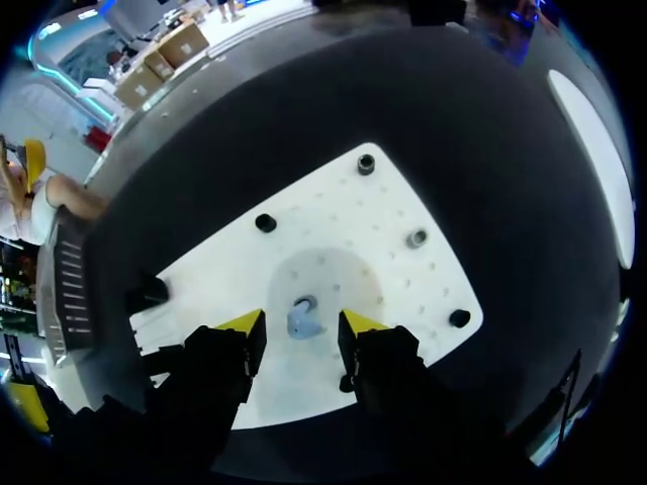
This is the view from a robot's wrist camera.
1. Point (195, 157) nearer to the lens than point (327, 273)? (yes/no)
No.
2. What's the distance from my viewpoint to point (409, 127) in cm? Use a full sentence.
Relative to the camera, point (409, 127) sits at a depth of 15.0 cm.
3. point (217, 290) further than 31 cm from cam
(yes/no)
No.
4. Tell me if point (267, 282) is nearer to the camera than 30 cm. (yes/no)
Yes.
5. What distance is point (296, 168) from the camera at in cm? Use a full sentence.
Measured from the camera, point (296, 168) is 16.2 cm away.
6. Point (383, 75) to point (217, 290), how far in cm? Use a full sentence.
The straight-line distance between point (383, 75) and point (217, 290) is 25.9 cm.
